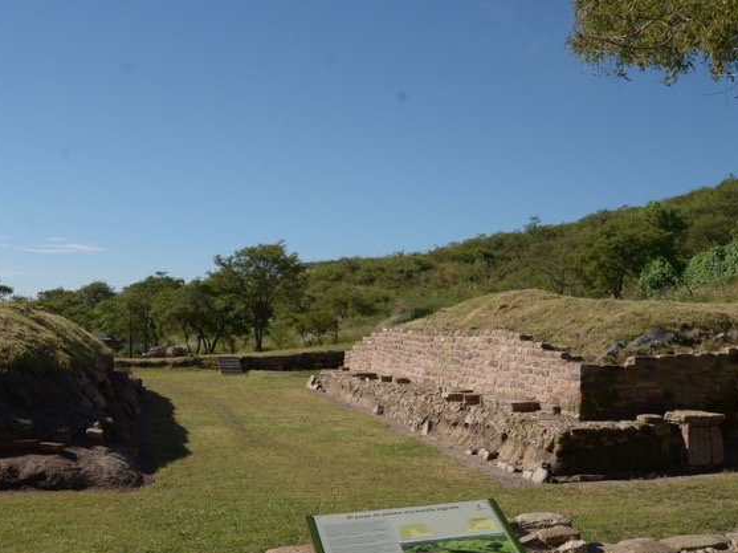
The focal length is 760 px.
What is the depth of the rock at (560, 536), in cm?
589.8
